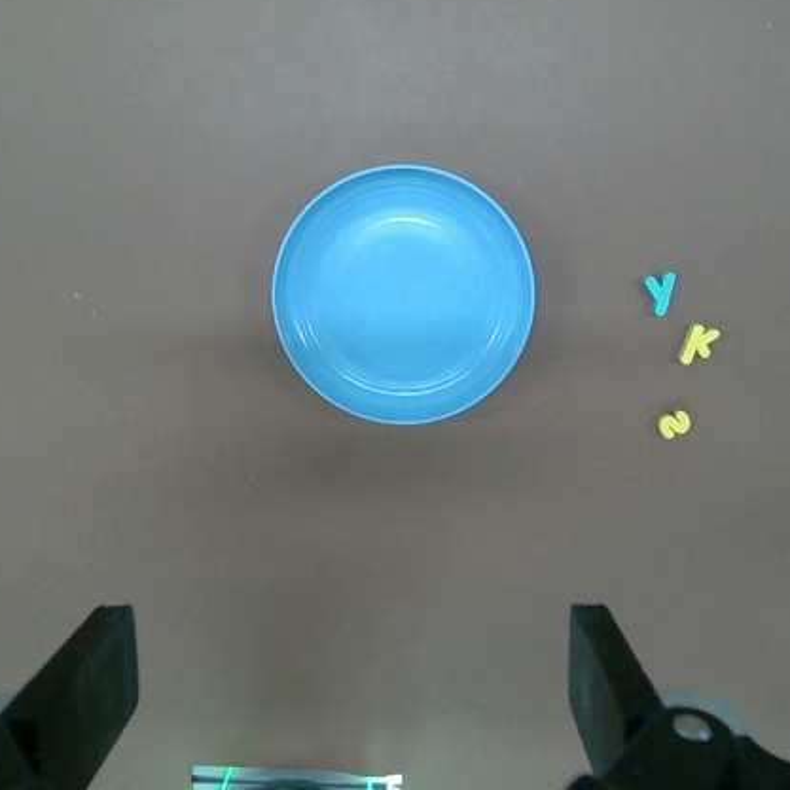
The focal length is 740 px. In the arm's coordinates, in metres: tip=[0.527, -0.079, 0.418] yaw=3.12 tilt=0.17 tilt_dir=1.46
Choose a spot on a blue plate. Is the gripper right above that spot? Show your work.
Blue plate: at (406, 296)
Where the gripper would land: (396, 287)
Offset right in the picture: about 0.007 m
Offset up in the picture: about -0.008 m
Picture right, in the arm's axes = (cos(yaw), sin(yaw)) = (cos(3.12), sin(3.12)) = (-1.000, 0.022)
Picture up, in the arm's axes = (-sin(yaw), cos(yaw)) = (-0.022, -1.000)
Move = offset right * picture right + offset up * picture up = 0.007 * (-1.000, 0.022) + (-0.008) * (-0.022, -1.000) = (-0.007, 0.008) m
Goal = tip + move = (0.527, -0.079) + (-0.007, 0.008) = (0.520, -0.071) m
Distance to move = sqrt((-0.007)^2 + 0.008^2) = 0.011 m
Lined up (within 0.02 m)? 0.011 < 0.02, so yes
